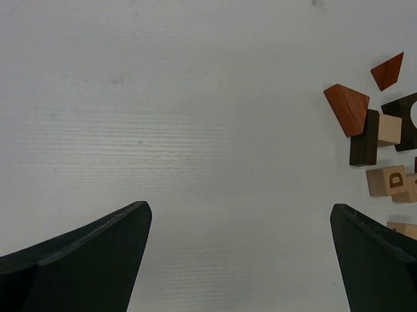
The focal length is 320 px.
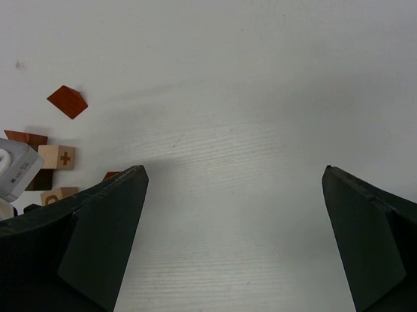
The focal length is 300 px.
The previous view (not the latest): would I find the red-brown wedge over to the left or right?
right
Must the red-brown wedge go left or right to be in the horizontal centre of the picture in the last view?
right
